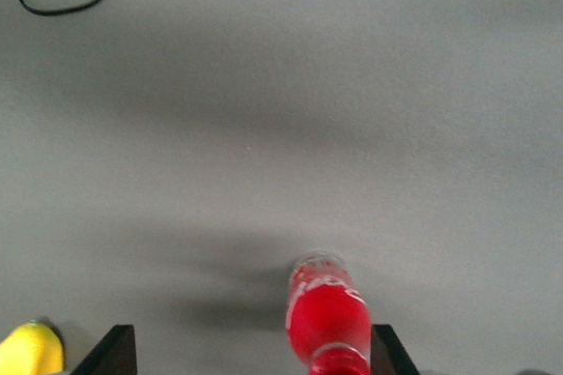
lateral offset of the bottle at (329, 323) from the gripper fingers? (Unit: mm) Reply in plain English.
Best guess: 37 millimeters right.
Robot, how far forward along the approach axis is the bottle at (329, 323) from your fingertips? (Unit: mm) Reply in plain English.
About 43 millimeters along the axis.
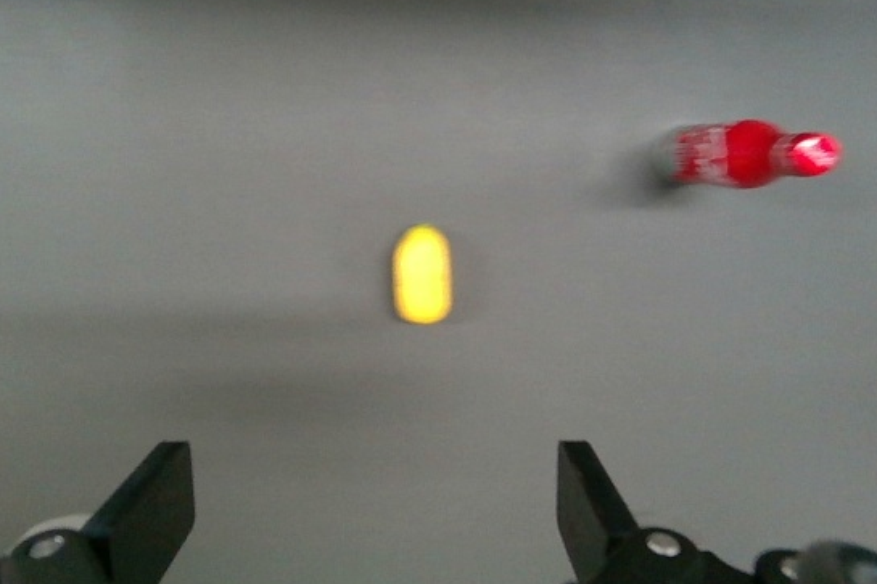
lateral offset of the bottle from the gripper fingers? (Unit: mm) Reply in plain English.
Best guess: 243 millimeters right.
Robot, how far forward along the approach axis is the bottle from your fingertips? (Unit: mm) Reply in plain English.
About 290 millimeters along the axis.
